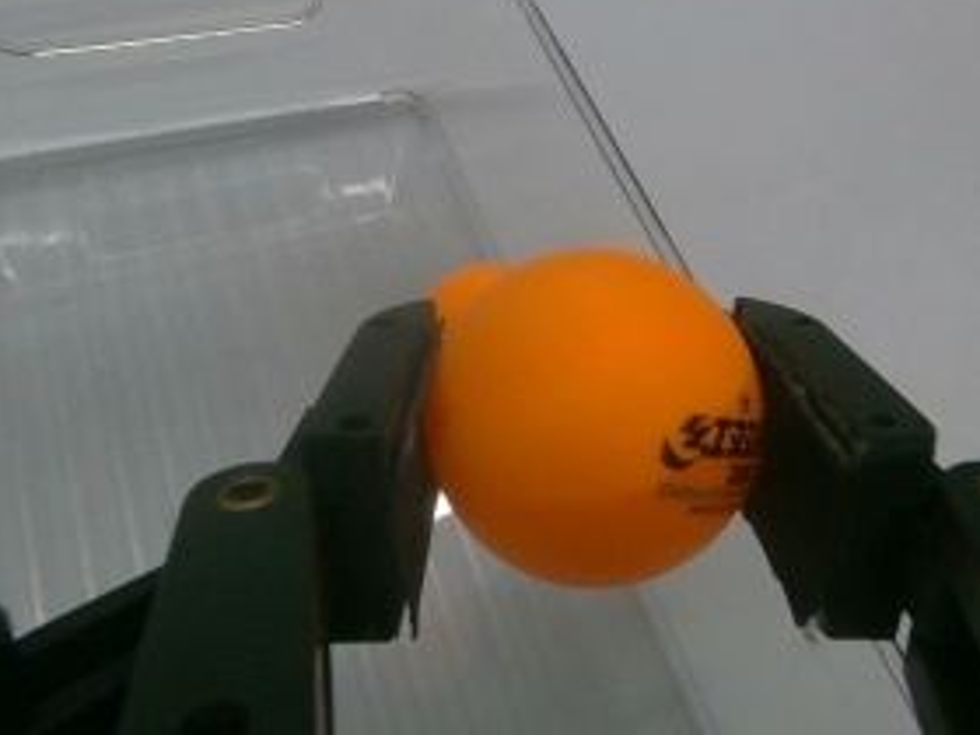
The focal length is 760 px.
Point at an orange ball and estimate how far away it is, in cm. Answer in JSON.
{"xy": [596, 397], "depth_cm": 6.8}
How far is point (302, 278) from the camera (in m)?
0.218
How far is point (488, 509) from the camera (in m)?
0.081
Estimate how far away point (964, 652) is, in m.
0.063
